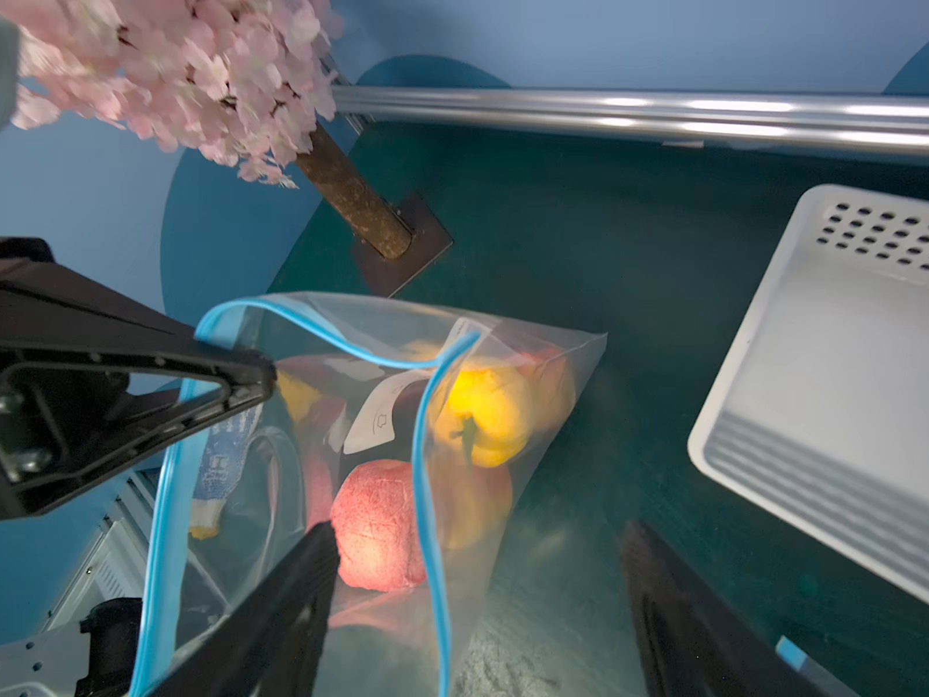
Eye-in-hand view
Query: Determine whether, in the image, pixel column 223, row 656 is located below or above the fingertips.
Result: below
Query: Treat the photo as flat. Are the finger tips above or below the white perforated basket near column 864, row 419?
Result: below
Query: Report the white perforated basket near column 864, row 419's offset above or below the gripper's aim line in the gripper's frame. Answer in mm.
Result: down: 124 mm
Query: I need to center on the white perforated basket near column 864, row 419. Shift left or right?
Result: right
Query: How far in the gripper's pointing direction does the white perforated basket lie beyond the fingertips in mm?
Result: 202 mm
